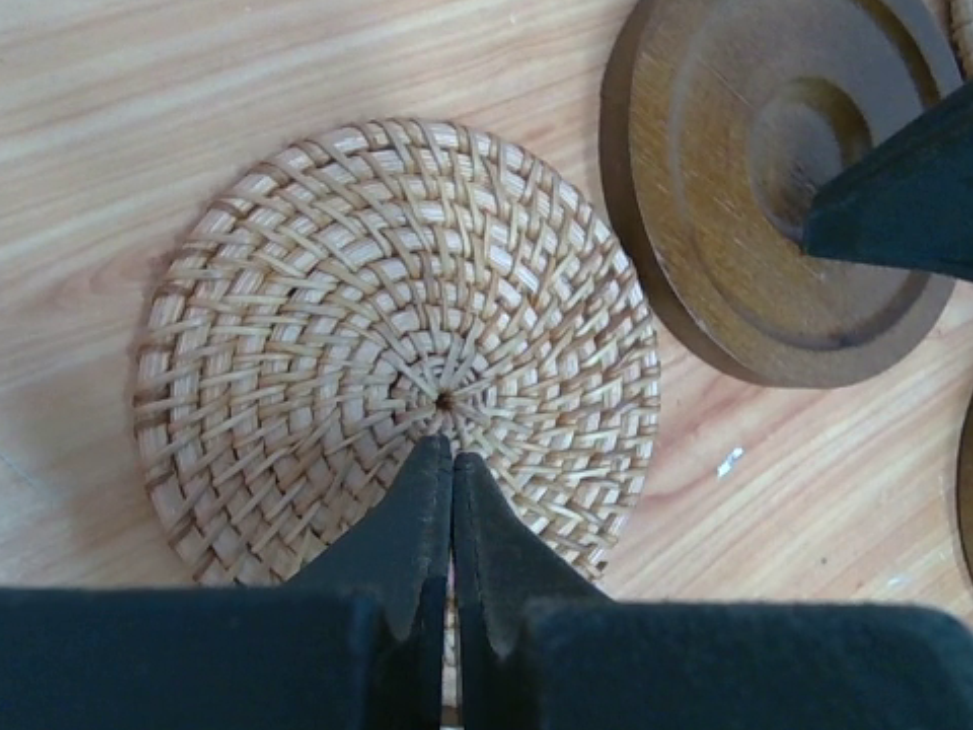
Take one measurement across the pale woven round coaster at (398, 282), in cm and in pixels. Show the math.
Real span ≈ 10.5 cm
Edges: (139, 357), (654, 344)
Apparent span = √((654 − 139)² + (357 − 344)²) = 515 px
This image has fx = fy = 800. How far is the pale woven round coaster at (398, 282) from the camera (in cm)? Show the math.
Distance = focal length × real span / apparent span = 800 × 10.5 / 515 = 16.3 cm
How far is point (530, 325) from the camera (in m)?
0.16
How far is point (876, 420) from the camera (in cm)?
20.8
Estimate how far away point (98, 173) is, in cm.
13.4
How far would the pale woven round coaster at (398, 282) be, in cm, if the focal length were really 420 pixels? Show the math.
Distance = focal length × real span / apparent span = 420 × 10.5 / 515 = 8.6 cm
